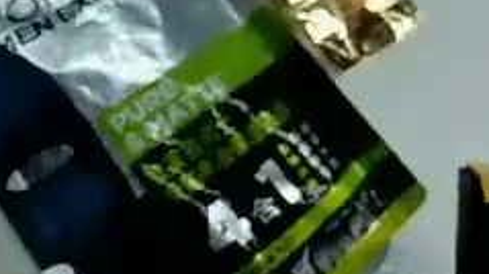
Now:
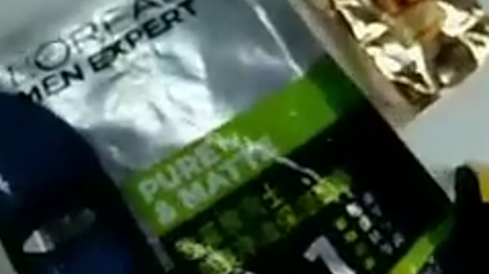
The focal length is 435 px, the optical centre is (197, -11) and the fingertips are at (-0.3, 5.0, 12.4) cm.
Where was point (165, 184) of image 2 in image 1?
[132, 117]
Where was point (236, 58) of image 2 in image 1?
[187, 9]
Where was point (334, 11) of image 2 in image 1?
out of view
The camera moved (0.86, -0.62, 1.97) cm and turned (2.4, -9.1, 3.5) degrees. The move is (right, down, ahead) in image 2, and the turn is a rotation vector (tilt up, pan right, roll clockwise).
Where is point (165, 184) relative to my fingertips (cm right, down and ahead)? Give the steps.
Match in image 1: (132, 117)
Lens distortion: too large to triangulate
Depth by eye ≈ 11.1 cm
Right of the camera ≈ -0.9 cm
Down from the camera ≈ 5.4 cm
From the fingertips = (right, down, depth) − fingertips = (-0.9, 5.4, 11.1) − (-0.3, 5.0, 12.4) = (-0.6, 0.4, -1.3) cm
Between the fingers? yes
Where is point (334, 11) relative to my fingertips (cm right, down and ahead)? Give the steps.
Match in image 1: out of view, so can't triangulate
Depth by eye ≈ 14.2 cm
Right of the camera ≈ 4.7 cm
Down from the camera ≈ 0.7 cm
From the fingertips = (right, down, depth) − fingertips = (4.7, 0.7, 14.2) − (-0.3, 5.0, 12.4) = (5.0, -4.3, 1.8) cm
Between the fingers? no
